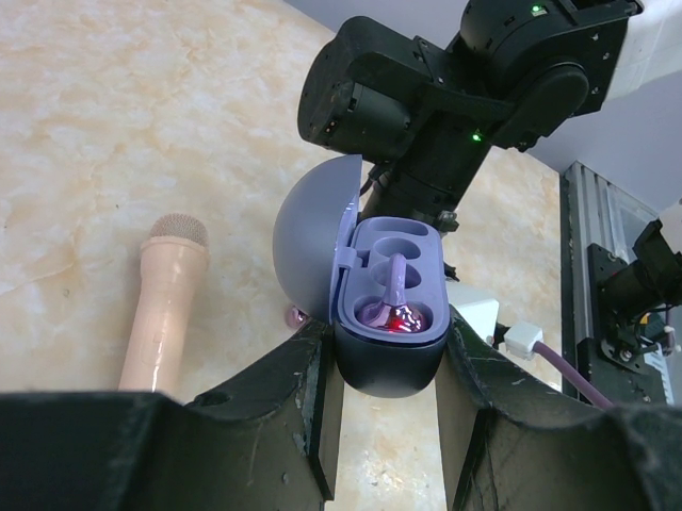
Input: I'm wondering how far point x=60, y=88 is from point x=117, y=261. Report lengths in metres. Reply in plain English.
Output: Looks like 0.196 m.
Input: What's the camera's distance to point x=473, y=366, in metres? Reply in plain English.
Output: Somewhere near 0.092 m.
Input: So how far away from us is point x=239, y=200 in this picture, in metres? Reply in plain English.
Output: 0.452 m, roughly.
